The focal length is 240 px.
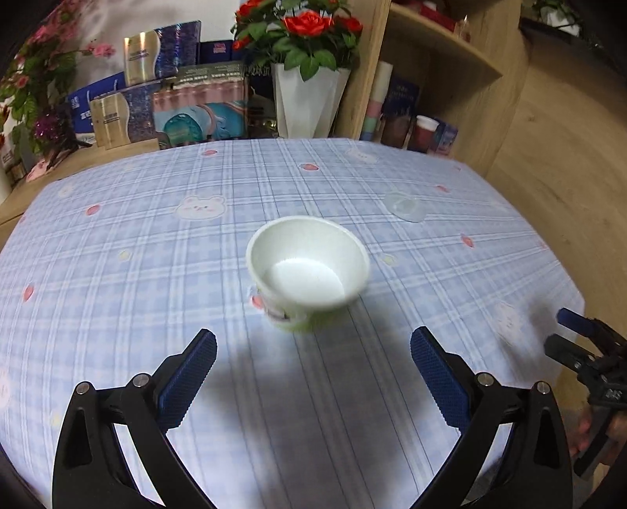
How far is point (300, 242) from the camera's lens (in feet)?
0.68

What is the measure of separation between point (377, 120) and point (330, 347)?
55.2 cm

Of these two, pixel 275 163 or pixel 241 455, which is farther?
pixel 275 163

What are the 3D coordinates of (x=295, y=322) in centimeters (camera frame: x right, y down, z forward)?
(-1.2, 4.4, 16.8)

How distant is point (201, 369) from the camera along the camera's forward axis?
8.9 cm

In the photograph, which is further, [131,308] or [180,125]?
[180,125]

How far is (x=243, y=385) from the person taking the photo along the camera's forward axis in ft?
0.48

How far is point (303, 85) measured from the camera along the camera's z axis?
0.39 meters

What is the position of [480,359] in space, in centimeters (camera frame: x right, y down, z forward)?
(16.5, 9.7, 18.0)

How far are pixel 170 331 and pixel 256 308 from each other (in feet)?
0.25

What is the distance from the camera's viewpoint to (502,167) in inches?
22.26

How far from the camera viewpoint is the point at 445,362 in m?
0.07

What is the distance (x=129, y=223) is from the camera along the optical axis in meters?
0.23

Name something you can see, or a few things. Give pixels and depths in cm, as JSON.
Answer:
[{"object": "empty green paper cup", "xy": [308, 270], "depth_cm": 22.2}, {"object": "blue plaid tablecloth", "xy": [157, 255], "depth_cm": 21.0}]

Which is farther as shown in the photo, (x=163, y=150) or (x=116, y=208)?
(x=163, y=150)

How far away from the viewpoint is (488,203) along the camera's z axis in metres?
0.43

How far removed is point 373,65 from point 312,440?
0.58 metres

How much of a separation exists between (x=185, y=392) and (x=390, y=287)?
0.20 meters
